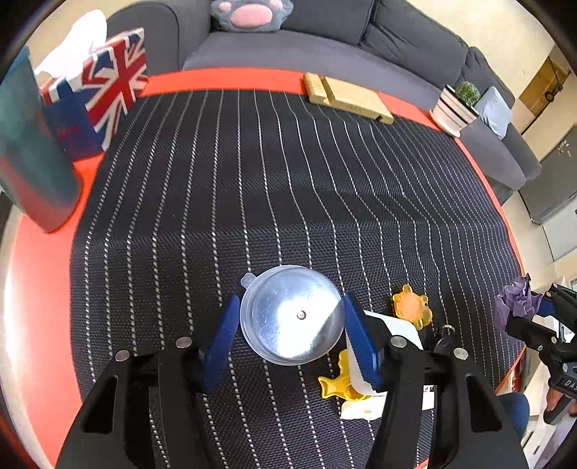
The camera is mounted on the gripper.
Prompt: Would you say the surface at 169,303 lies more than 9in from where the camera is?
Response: no

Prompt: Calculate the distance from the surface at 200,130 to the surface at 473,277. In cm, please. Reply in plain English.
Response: The surface at 200,130 and the surface at 473,277 are 32.9cm apart.

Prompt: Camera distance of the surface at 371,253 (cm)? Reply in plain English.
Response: The camera is separated from the surface at 371,253 by 15.9cm.

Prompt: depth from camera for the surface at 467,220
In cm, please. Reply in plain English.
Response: The surface at 467,220 has a depth from the camera of 22.2cm.

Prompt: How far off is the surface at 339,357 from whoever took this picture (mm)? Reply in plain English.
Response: From the lens, the surface at 339,357 is about 122mm away.

